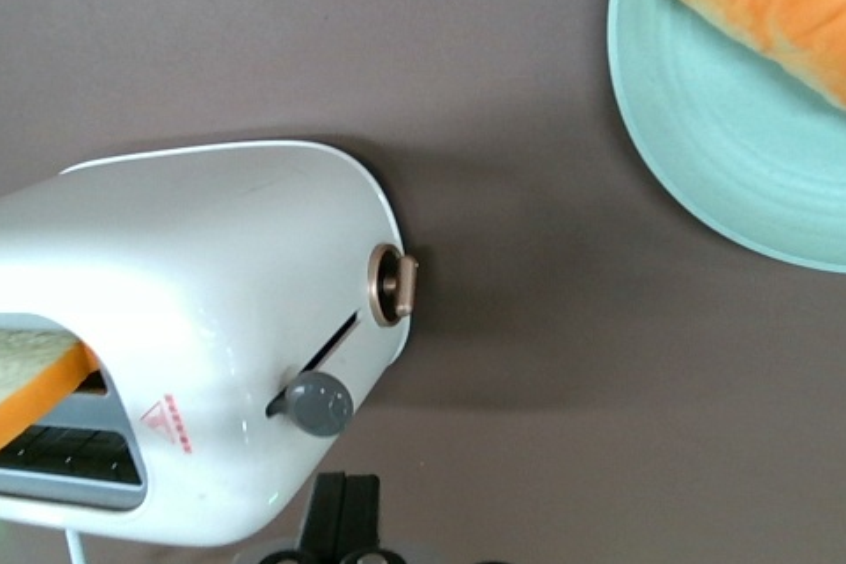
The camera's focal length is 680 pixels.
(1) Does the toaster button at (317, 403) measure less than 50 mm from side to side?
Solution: Yes
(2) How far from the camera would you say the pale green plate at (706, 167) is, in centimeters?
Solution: Approx. 28.2 cm
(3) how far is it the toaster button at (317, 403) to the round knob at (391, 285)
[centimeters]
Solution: Approx. 10.2 cm
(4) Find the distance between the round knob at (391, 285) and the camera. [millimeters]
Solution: Approx. 318 mm
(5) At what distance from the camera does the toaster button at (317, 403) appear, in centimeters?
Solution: Approx. 22.7 cm
